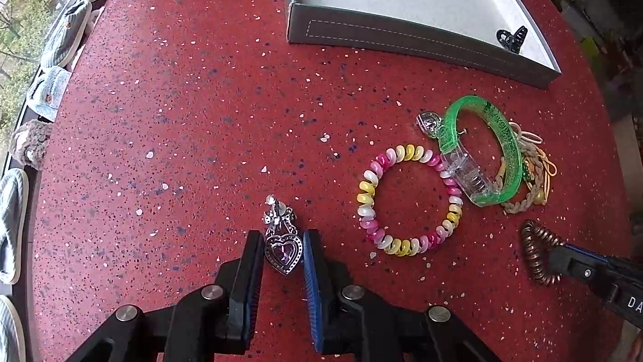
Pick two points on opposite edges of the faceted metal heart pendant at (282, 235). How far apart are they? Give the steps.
True size ≈ 3.6 cm
Edges: (282, 202), (284, 274)
Size in the image = √((284 − 282)² + (274 − 202)²) = 72 px
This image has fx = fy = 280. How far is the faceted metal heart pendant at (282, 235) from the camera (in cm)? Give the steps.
Distance = focal length × true size ÷ size in the image = 280 × 3.6 ÷ 72 = 14.0 cm
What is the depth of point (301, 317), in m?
0.13
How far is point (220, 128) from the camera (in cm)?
15.3
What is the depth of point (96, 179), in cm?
13.6
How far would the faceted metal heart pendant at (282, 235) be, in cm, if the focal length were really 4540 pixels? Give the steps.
Distance = focal length × true size ÷ size in the image = 4540 × 3.6 ÷ 72 = 227.0 cm
